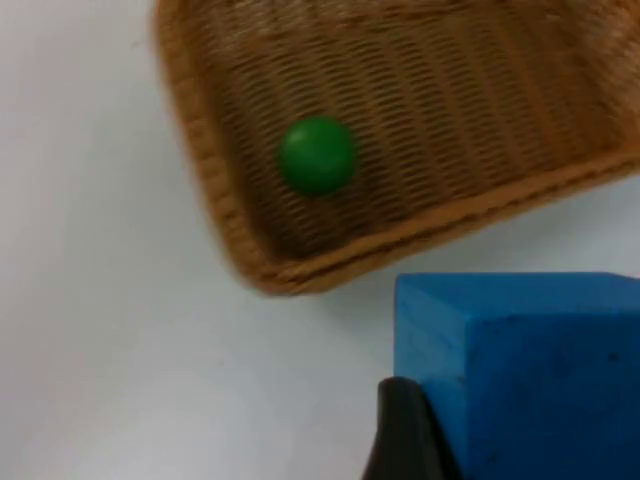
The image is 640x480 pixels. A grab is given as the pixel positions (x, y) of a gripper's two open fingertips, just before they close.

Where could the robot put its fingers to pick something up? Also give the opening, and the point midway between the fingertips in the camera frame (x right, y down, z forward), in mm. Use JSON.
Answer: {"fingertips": [[261, 153], [369, 182]], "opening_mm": 65, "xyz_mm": [-2, -53, 357]}

